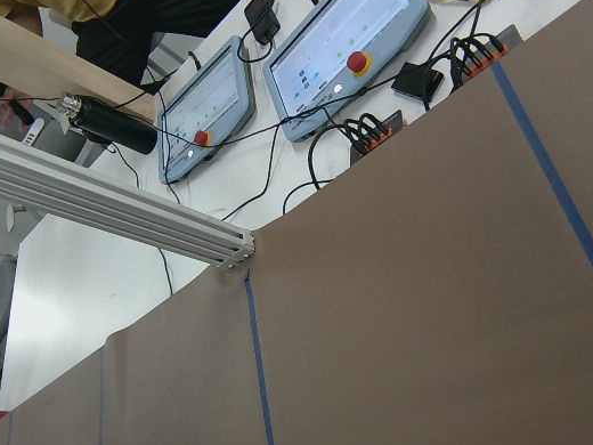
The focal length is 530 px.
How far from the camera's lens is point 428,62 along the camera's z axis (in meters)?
0.722

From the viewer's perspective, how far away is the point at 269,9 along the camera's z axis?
3.512 feet

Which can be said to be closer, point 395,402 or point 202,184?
point 395,402

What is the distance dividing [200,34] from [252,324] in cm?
117.9

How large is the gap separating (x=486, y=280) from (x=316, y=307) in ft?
0.688

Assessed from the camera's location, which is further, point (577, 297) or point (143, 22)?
point (143, 22)

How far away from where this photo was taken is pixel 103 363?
937mm

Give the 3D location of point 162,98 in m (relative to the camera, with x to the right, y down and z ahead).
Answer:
(-0.328, -0.303, 1.305)

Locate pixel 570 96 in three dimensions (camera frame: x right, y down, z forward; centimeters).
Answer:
(24.8, -11.4, 47.8)

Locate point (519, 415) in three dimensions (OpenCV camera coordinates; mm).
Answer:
(182, 158, 425)

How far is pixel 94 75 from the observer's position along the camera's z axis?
126.0cm

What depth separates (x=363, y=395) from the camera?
53.6cm

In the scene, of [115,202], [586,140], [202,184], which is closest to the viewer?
[586,140]

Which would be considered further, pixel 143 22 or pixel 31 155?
pixel 143 22

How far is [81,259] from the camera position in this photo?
1400 mm

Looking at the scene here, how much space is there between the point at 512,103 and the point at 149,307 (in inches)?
32.32

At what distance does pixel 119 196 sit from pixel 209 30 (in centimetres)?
113.1

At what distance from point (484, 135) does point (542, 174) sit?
0.254 ft

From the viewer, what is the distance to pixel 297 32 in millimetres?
947

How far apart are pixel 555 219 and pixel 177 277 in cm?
76.1

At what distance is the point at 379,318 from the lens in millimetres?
552

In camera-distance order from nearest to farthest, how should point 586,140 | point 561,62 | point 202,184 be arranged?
point 586,140 < point 561,62 < point 202,184

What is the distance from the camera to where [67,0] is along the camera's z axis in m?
1.477
